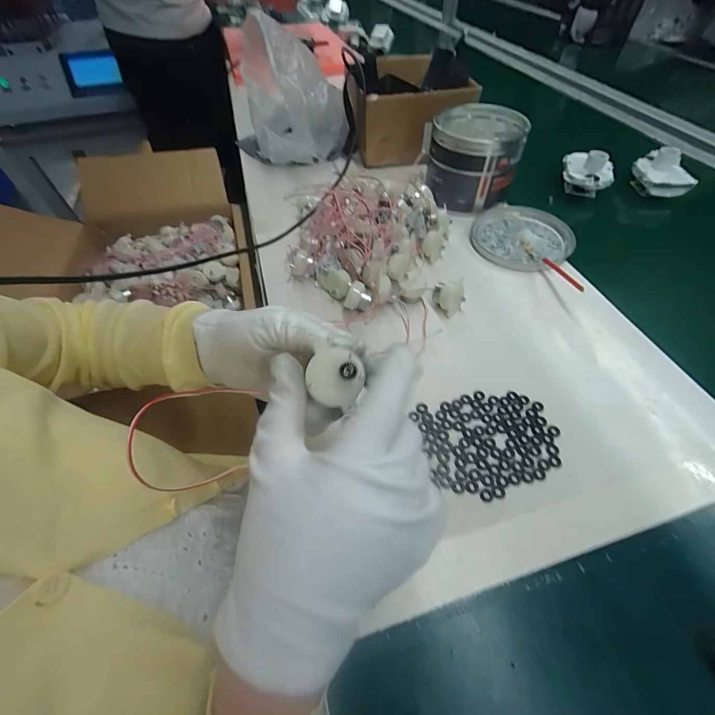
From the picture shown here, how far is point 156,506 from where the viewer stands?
0.226 meters

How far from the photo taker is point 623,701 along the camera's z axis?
0.643ft

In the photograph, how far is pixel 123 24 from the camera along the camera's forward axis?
918 mm

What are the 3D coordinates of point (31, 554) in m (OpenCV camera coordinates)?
(-0.152, 0.092, 0.157)

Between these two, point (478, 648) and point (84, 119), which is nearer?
point (478, 648)

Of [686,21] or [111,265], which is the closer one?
[111,265]

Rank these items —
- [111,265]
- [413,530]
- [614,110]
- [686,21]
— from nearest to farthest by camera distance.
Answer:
1. [413,530]
2. [111,265]
3. [614,110]
4. [686,21]

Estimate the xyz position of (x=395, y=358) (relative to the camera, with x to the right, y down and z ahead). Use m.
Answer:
(0.020, 0.001, 0.181)

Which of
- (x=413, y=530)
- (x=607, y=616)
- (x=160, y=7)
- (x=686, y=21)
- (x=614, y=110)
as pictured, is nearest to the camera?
(x=413, y=530)

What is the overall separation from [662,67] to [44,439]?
1781 millimetres

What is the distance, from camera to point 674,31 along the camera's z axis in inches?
41.75

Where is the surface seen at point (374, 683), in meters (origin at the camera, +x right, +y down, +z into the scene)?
(0.010, 0.195, 0.201)

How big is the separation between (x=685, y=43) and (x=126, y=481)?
173.9cm

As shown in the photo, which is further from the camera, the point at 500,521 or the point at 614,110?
the point at 614,110

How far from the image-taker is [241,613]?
14.9cm

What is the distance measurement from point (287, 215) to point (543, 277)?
0.362 meters

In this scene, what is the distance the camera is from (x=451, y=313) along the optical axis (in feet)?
1.243

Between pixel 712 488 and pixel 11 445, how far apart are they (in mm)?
473

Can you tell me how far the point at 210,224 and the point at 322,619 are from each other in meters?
0.710

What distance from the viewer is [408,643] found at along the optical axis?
0.701 feet

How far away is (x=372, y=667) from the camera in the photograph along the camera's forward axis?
0.674 feet

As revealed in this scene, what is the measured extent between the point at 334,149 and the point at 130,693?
0.686 m

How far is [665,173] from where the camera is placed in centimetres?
51.4
